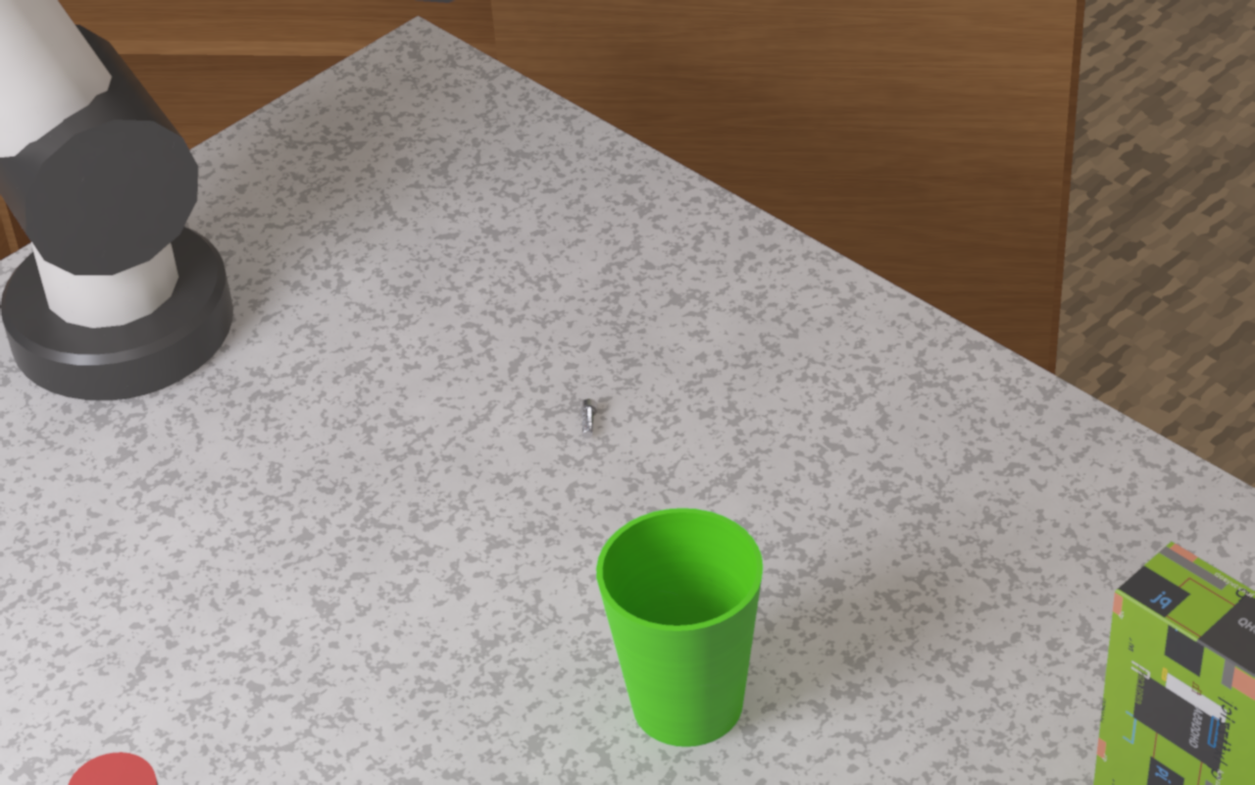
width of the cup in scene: 0.2 feet
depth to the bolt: 4.5 feet
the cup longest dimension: 0.4 feet
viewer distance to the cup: 4.0 feet
